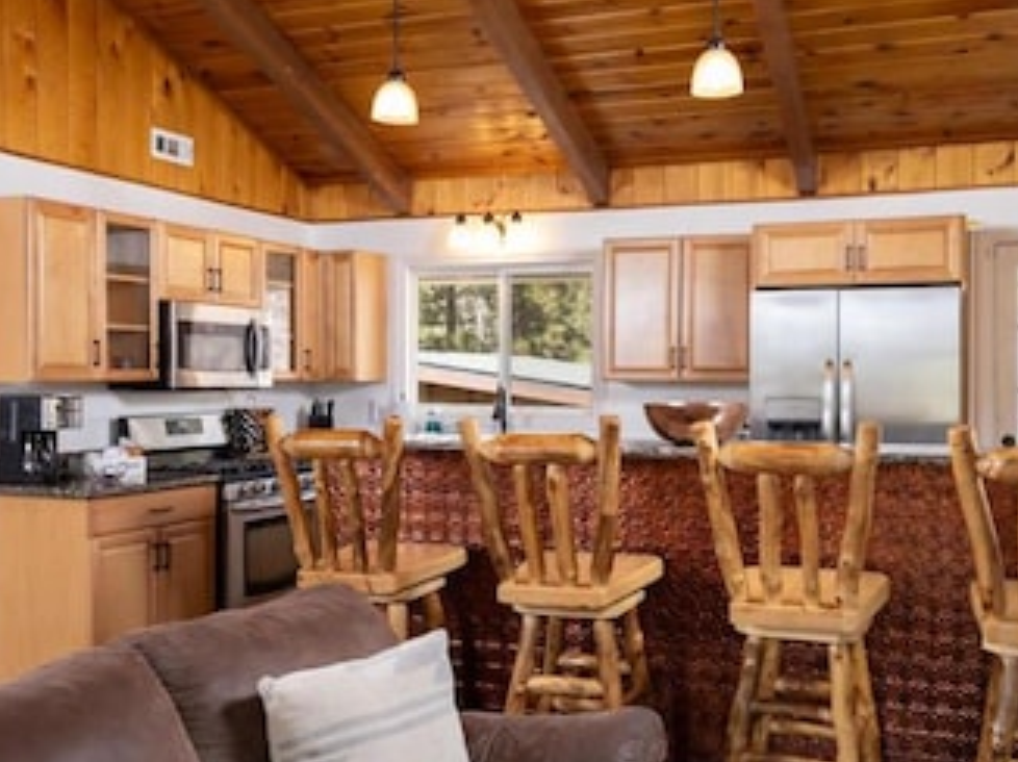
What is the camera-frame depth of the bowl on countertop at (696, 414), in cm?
366.0
